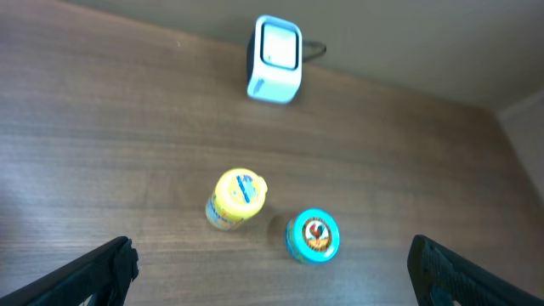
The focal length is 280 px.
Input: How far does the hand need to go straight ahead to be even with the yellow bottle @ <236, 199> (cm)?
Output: 18 centimeters
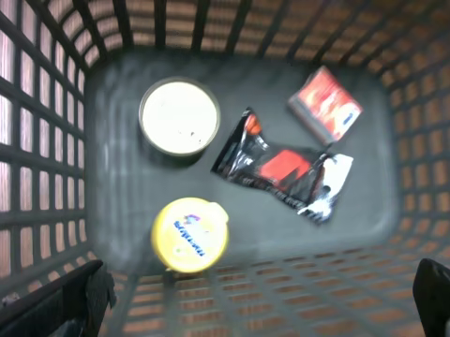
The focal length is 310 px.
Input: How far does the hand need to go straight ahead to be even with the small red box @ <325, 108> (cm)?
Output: 28 centimeters
